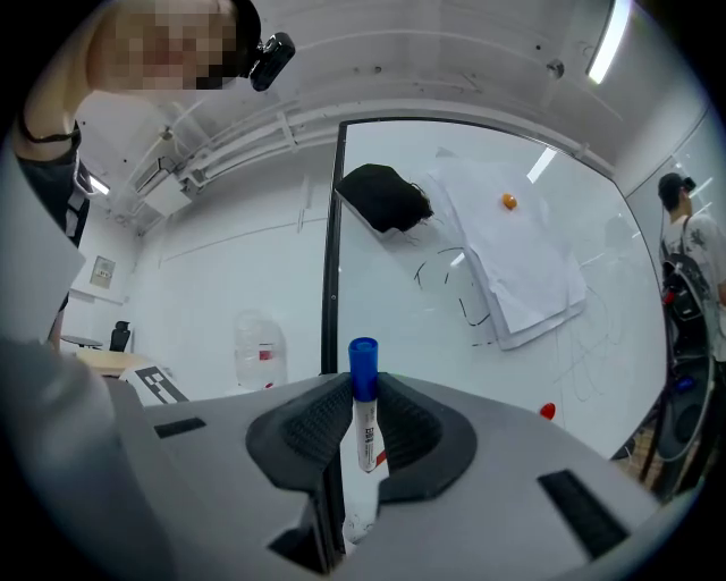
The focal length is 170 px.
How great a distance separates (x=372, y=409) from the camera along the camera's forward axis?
104 millimetres

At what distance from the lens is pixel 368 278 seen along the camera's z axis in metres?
0.22

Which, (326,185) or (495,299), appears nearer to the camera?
(495,299)

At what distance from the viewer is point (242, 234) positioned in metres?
1.49

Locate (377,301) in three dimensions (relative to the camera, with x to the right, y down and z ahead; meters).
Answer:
(0.014, 0.016, 0.208)

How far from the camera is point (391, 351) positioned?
0.19 metres

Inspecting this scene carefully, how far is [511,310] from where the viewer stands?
16.9 cm

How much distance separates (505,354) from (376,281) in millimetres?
190

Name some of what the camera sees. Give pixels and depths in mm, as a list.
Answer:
- blue cap (363, 369): 99 mm

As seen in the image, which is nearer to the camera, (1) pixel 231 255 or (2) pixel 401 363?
(2) pixel 401 363

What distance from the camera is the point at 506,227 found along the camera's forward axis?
21.2cm

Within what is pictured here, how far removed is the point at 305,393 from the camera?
0.245ft

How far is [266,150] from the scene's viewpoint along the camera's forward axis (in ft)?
3.95

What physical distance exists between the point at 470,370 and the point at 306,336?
109.6 centimetres

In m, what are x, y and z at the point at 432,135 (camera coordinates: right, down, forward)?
(0.150, -0.342, 0.293)

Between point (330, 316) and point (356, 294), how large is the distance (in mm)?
42

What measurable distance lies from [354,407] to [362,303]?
0.12 metres

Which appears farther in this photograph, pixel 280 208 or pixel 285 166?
pixel 285 166
